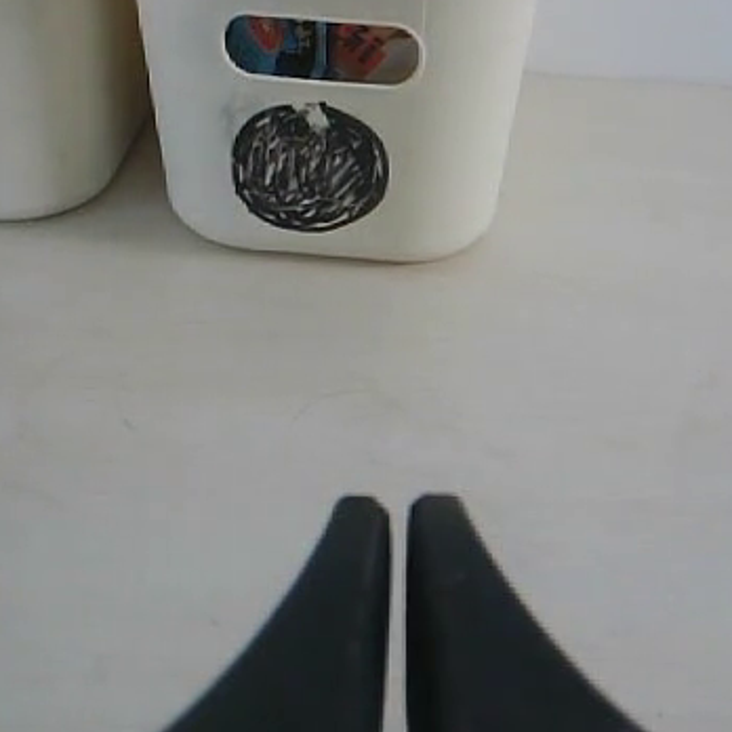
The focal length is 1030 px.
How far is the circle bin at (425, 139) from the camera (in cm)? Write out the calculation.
Actual span ≈ 15.7 cm
Edges: (146, 45), (526, 45)
Span in the image = 526 - 146 = 380 px
Depth = focal length × actual span / span in the image = 1030 × 15.7 / 380 = 42.6 cm
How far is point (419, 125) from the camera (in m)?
0.426
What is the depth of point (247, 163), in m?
0.443
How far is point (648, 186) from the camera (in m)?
0.553
